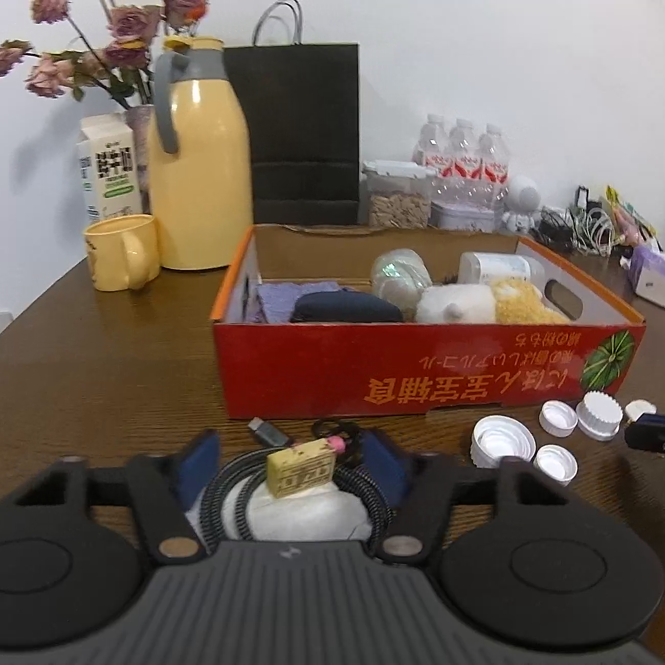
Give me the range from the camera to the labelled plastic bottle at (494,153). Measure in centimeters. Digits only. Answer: 59.8
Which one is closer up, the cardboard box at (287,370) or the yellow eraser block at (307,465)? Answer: yellow eraser block
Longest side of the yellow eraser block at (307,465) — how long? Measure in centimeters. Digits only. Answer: 3.4
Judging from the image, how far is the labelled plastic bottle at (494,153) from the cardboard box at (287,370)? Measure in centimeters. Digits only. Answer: 66.8
